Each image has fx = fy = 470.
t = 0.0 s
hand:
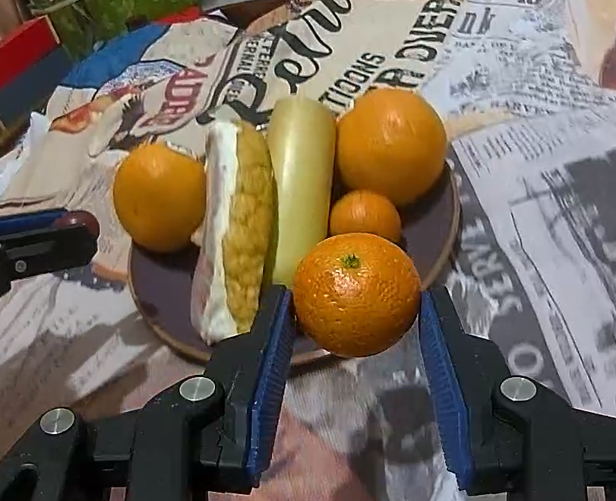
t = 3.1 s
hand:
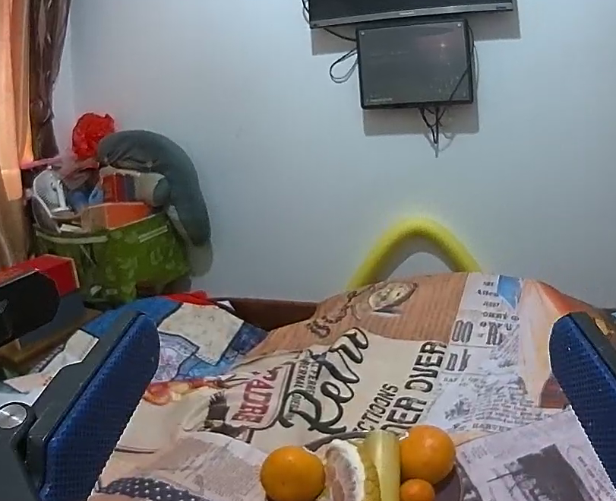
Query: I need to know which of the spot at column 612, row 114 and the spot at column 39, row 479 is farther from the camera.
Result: spot at column 612, row 114
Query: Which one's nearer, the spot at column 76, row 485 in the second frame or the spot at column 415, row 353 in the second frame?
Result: spot at column 76, row 485 in the second frame
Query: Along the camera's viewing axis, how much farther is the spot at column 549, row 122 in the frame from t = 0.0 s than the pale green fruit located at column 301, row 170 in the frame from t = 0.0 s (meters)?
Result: 0.052
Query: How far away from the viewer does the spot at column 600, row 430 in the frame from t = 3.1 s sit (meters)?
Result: 0.088
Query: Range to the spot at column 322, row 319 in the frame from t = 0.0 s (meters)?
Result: 0.113
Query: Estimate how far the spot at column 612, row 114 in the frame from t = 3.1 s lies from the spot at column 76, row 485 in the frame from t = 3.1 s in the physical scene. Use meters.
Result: 1.737
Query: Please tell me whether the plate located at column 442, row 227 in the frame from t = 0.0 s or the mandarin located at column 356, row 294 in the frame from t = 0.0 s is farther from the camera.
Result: plate
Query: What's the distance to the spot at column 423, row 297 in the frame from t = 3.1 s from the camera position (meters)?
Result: 0.855
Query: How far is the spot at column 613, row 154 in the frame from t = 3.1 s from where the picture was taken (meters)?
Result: 1.369
